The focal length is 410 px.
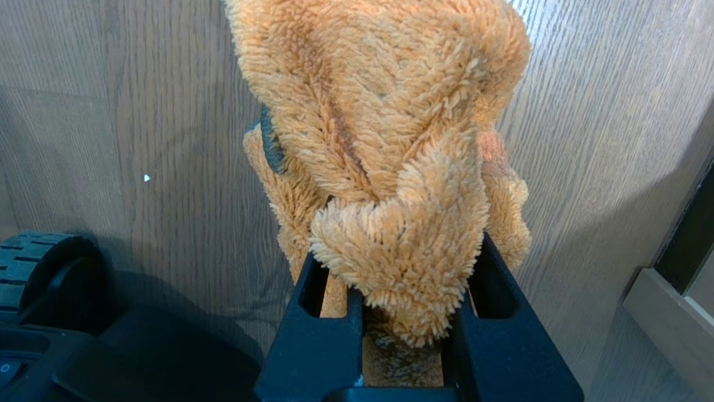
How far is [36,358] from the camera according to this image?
31.6cm

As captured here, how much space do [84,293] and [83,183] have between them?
123 mm

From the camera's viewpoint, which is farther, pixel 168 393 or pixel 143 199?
pixel 143 199

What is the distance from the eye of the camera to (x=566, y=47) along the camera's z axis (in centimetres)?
39.4

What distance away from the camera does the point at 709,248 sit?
0.414 m

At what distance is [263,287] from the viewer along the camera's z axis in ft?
1.664

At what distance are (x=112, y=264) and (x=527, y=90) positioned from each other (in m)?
0.515

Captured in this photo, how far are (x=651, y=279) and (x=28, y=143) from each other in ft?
2.369

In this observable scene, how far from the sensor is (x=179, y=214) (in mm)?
470

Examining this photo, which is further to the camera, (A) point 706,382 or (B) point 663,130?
(B) point 663,130

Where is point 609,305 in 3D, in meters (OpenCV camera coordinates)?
(0.331, 0.136, 0.530)

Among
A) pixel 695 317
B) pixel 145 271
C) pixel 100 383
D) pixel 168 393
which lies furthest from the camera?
pixel 145 271

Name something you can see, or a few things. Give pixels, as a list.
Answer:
- orange cloth (386, 132)

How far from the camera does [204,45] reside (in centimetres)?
39.6

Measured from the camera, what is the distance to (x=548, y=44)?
392 mm

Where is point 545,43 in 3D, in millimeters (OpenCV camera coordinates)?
(182, -152, 392)

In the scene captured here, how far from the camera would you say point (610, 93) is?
41.3cm

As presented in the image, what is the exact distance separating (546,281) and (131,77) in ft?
1.709
